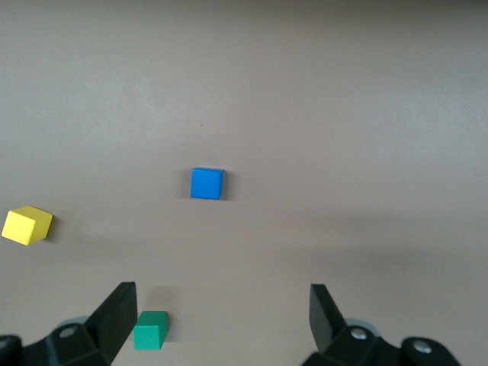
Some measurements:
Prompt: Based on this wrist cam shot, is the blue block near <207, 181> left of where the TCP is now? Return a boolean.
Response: True

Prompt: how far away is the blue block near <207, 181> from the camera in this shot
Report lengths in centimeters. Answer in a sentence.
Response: That's 50.0 cm.

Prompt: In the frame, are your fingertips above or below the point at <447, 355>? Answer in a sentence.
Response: In the frame, the fingertips are above the point at <447, 355>.

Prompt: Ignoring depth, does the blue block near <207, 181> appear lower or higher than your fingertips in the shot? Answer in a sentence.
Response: The blue block near <207, 181> is higher in the shot.

